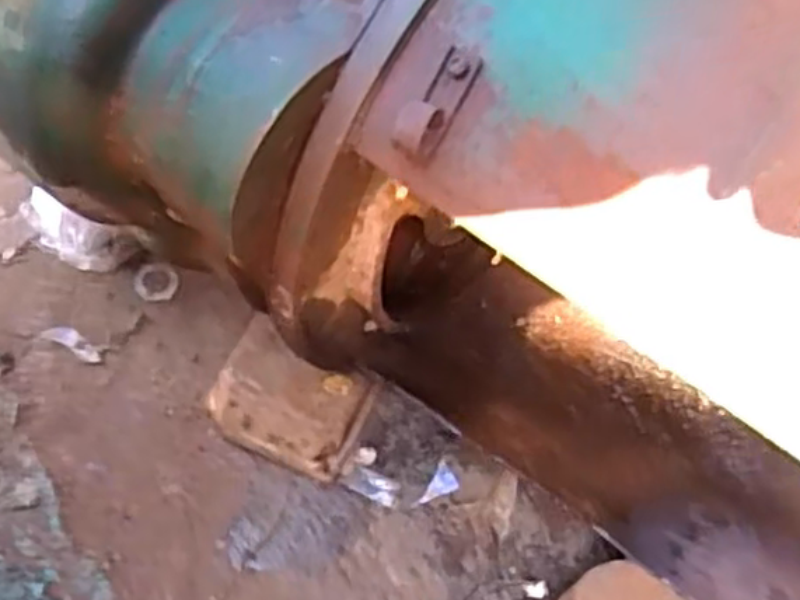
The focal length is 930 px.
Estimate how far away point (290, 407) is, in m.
0.69
